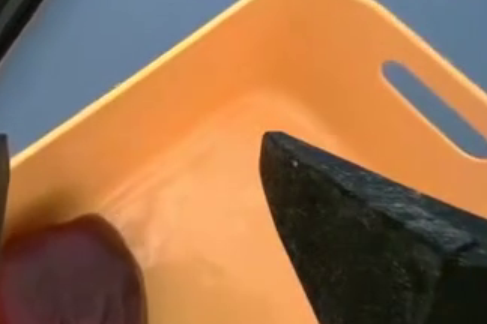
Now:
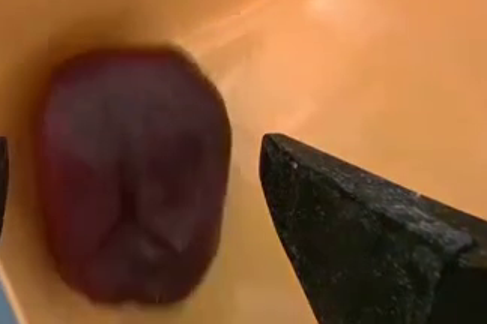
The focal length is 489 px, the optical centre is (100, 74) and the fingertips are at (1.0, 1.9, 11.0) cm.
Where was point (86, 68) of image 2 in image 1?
[27, 249]
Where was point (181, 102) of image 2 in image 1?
[102, 260]
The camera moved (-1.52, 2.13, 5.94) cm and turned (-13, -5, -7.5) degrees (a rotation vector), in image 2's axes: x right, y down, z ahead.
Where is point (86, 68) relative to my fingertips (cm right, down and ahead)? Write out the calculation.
In image 1: (27, 249)
Lens distortion: small
With the camera's turn undone = (27, 249) rotated by (13, 5, 7.5) degrees = (59, 123)
Shift in y = 123 − 68 = 55 px
Pixels from centre = 123 − 74 = 49 px
Depth = (focal length × move down − pixels from centre × move ahead) / shift = (489 × 2.13 − 49 × 5.94) / 55 = (1041.57 − 291.06) / 55 = 750.51 / 55 = 13.6 cm
Right of the camera = (x − centre x) × depth / focal length = (86 − 100) × 13.6 / 489 = -0.4 cm
Down from the camera = (y − centre y) × depth / focal length = (68 − 74) × 13.6 / 489 = -0.2 cm
Offset = (right, down, depth) − fingertips = (-0.4, -0.2, 13.6) − (1.0, 1.9, 11.0) = (-1.4, -2.1, 2.6) cm
Would the fingertips close on that exact spot? no
